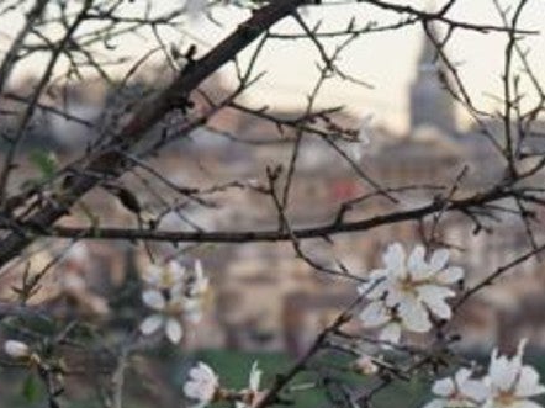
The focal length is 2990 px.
Question: How far does the blossom cluster near (492, 393) sit from pixel (255, 15)?
Answer: 0.2 meters

Question: Estimate the distance between the camera and the white blossom near (408, 290).
(A) 0.9 meters (B) 1.8 meters (C) 1.2 meters
Answer: C

Question: Checking: how far is the blossom cluster near (492, 393) from my camera right now?
(A) 4.5 meters (B) 1.2 meters (C) 0.6 meters (D) 2.3 meters
Answer: B

Question: Is pixel (419, 261) less than 0.7 meters away from where the picture was taken?
(A) Yes (B) No
Answer: B

Question: i need the depth for pixel (255, 15)
(A) 1.3 meters (B) 4.9 meters (C) 0.7 meters (D) 2.5 meters
Answer: A

